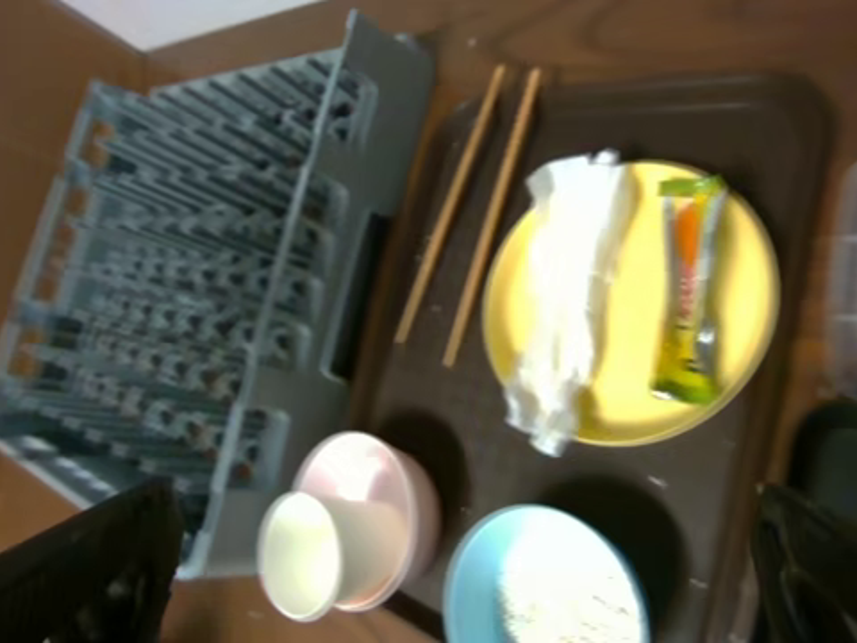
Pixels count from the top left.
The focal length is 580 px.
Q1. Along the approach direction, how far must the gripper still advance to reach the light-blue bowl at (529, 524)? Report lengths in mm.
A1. 201 mm

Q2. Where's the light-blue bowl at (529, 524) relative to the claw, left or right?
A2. Right

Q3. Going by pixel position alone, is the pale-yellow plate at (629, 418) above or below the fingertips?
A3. Above

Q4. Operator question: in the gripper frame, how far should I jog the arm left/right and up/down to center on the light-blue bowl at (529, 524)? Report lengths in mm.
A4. 42 mm right and 192 mm down

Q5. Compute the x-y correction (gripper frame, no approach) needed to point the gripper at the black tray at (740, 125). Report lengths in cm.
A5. 17.9 cm right and 3.0 cm up

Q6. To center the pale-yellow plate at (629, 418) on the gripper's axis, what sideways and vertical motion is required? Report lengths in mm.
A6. 106 mm right and 137 mm down

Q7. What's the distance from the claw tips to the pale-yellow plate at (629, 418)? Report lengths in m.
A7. 0.292 m

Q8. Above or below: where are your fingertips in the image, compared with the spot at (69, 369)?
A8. Below

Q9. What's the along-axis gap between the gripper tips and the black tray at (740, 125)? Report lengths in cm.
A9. 31.9 cm

